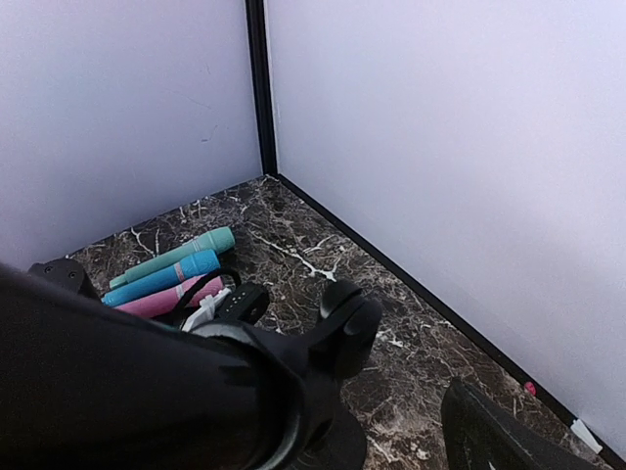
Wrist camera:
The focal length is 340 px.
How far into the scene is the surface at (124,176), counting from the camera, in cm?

That's 65.1 centimeters.

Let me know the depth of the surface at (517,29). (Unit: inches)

The depth is 9.5 inches.

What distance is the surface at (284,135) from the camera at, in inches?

Roughly 29.3 inches.

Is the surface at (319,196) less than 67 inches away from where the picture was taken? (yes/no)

yes

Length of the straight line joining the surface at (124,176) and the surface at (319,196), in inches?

It comes to 16.9 inches.

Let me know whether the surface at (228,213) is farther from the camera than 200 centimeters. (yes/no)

no

